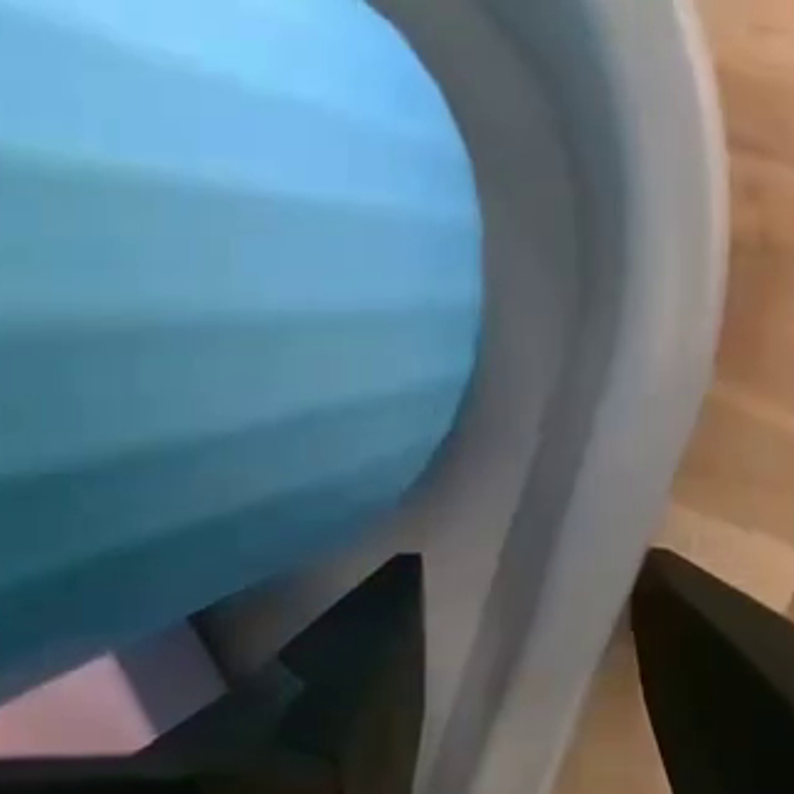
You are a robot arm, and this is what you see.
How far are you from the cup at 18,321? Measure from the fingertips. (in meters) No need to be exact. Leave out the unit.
0.07
